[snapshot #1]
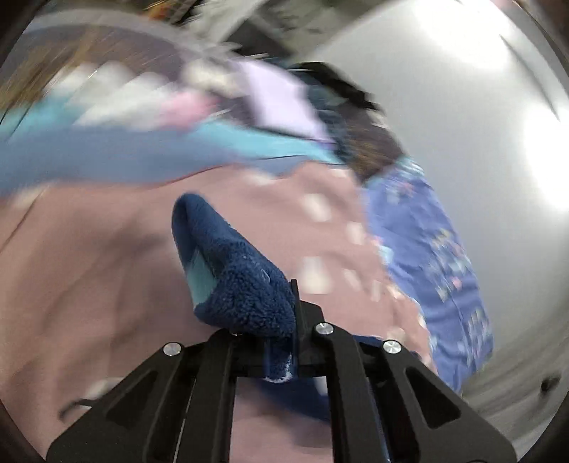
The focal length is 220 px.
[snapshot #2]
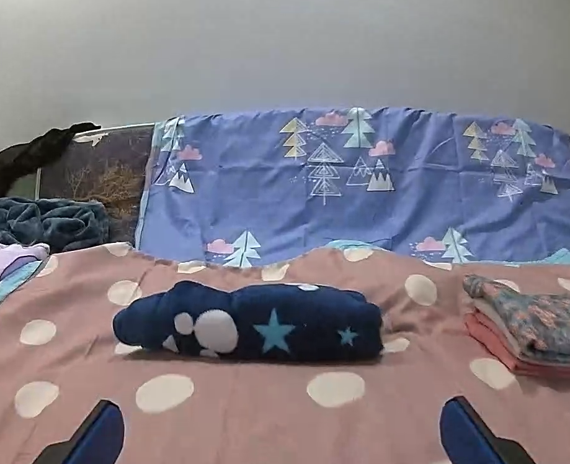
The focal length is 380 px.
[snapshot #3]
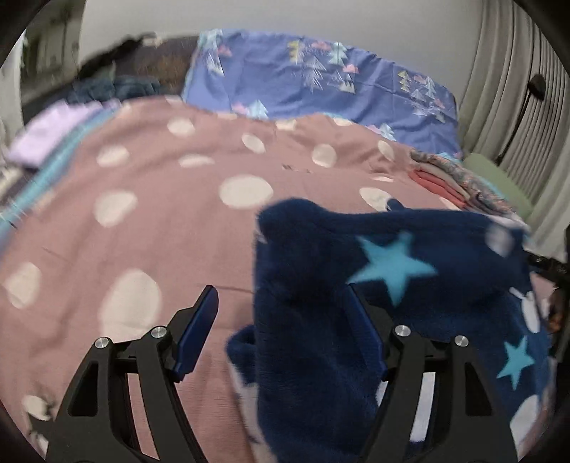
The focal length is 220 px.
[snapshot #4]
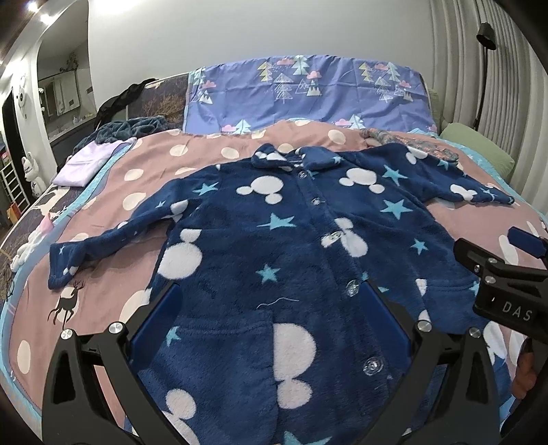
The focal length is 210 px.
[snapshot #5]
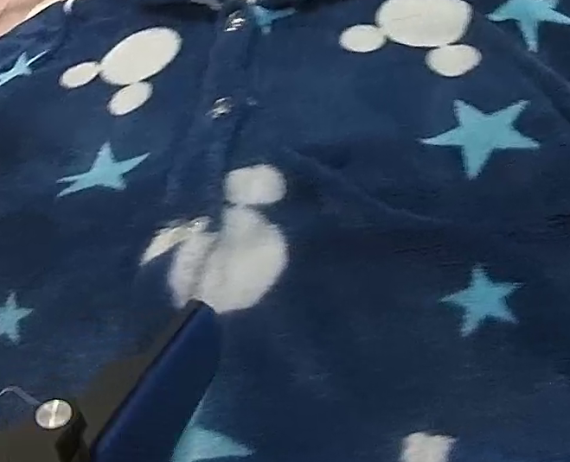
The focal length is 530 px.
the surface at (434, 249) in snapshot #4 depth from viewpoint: 8.6 inches.
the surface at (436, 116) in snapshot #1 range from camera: 36.2 inches.
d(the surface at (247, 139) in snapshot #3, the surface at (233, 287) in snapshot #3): 17.9 inches.
